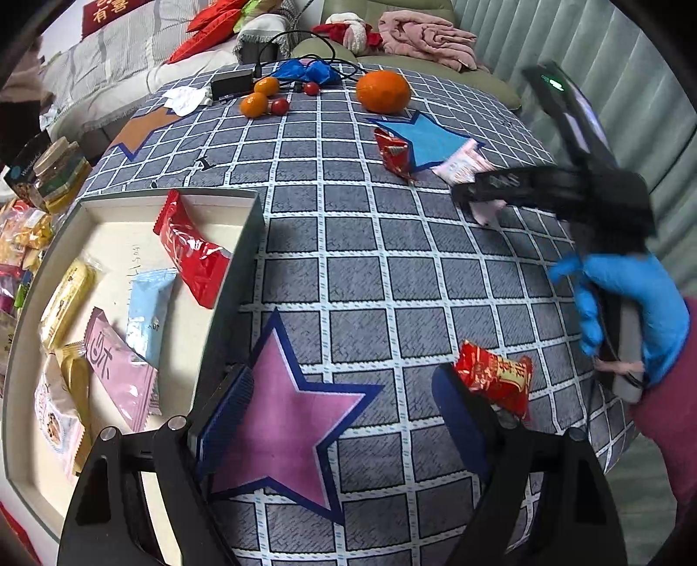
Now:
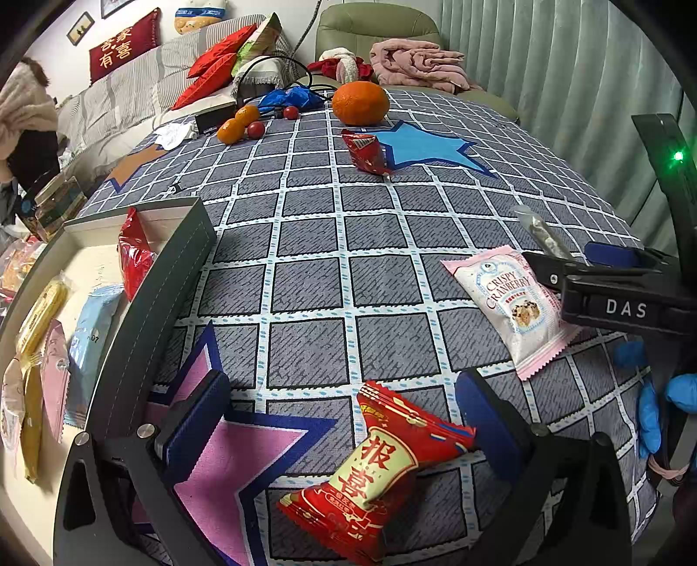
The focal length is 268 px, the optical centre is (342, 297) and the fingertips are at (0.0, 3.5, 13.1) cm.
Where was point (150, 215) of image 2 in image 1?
[194, 200]
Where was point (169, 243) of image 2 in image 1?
[239, 239]
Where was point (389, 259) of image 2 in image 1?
[417, 261]
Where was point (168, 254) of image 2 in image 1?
[239, 250]
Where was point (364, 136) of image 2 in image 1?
[397, 142]
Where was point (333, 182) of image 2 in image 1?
[366, 180]
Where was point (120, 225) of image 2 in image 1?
[158, 207]
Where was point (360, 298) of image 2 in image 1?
[397, 293]
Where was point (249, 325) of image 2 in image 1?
[311, 311]
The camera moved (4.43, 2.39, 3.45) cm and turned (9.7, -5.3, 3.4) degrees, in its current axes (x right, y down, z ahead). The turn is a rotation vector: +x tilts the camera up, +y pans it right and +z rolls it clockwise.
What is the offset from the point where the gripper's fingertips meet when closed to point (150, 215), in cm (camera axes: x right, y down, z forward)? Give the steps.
Same point in image 1: (194, 200)
Lens distortion: too large to triangulate
Depth by eye ~ 15.2 cm
Right of the camera ~ -14.1 cm
Down from the camera ~ -6.0 cm
Offset = (right, down, depth) - fingertips = (-14.1, -6.0, 15.2) - (0.0, 3.5, 13.1) = (-14.1, -9.5, 2.1) cm
Between the fingers? no
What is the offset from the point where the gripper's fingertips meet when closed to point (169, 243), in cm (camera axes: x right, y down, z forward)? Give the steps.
Same point in image 1: (239, 239)
Lens distortion: too large to triangulate
Depth by eye ~ 11.7 cm
Right of the camera ~ -9.1 cm
Down from the camera ~ -2.8 cm
Offset = (right, down, depth) - fingertips = (-9.1, -2.8, 11.7) - (0.0, 3.5, 13.1) = (-9.1, -6.3, -1.4) cm
Between the fingers? no
